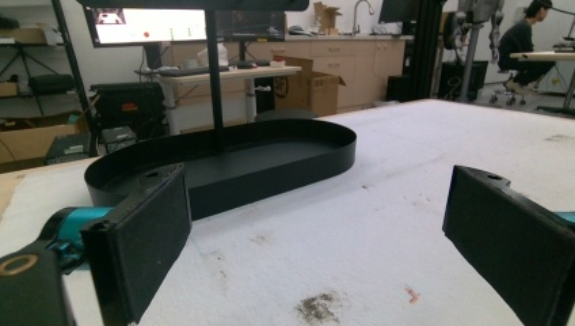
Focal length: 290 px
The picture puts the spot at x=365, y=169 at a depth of 0.3 m.
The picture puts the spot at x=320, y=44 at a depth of 2.9 m.
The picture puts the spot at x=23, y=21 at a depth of 2.3 m.
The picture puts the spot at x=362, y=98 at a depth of 3.4 m.
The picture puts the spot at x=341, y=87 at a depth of 3.2 m.
